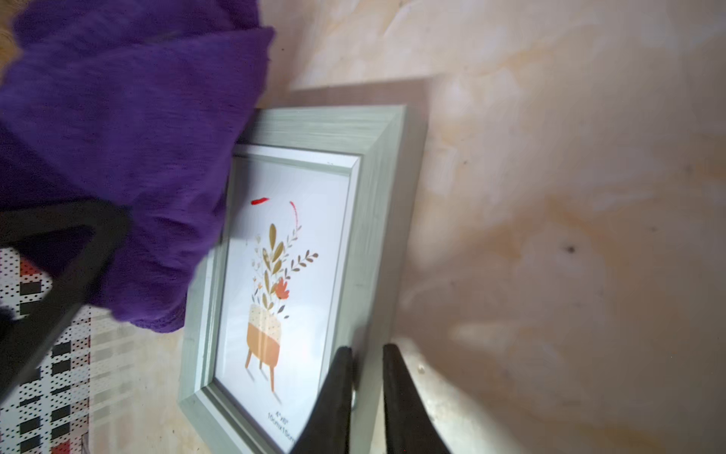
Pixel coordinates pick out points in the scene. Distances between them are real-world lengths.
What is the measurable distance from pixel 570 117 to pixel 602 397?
7.7 centimetres

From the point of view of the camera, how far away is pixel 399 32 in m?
0.109

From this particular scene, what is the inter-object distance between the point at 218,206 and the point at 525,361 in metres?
0.149

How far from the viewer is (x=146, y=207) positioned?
11.0 centimetres

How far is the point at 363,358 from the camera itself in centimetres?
9.8

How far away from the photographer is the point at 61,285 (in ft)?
0.324

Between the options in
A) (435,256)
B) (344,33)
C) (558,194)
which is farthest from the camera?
(344,33)

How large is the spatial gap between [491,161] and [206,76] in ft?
0.354

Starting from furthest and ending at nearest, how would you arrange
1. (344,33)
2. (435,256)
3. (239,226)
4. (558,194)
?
(239,226) > (344,33) > (435,256) > (558,194)

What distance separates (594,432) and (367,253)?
84 mm

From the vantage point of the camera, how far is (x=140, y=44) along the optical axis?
0.084m

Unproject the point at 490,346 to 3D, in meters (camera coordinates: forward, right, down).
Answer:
(0.088, 0.045, 0.039)

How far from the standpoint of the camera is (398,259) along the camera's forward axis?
0.340ft

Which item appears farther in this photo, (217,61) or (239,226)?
(239,226)

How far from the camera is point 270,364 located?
0.141 metres

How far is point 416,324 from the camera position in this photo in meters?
0.103

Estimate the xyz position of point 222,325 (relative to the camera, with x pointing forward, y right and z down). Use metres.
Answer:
(0.167, -0.092, 0.062)

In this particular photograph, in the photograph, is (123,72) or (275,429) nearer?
(123,72)

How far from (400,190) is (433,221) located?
0.058ft

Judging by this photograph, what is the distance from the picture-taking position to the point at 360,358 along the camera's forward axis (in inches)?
3.88

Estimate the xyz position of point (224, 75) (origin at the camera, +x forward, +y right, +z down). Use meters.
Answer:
(0.098, -0.053, -0.054)

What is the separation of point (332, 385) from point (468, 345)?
0.051 metres

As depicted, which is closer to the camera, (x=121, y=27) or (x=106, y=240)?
(x=121, y=27)
